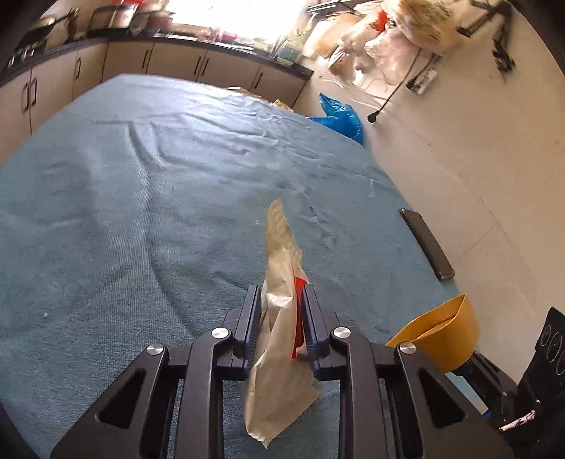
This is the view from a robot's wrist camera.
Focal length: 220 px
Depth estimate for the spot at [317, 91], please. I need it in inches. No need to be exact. The depth is 43 in.
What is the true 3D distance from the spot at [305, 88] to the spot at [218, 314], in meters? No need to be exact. Just about 1.54 m.
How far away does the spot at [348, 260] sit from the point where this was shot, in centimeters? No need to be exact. I'd estimate 21 cm.
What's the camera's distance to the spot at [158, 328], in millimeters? Looks like 97 mm.
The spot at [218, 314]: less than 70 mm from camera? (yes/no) no
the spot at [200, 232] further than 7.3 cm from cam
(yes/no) yes
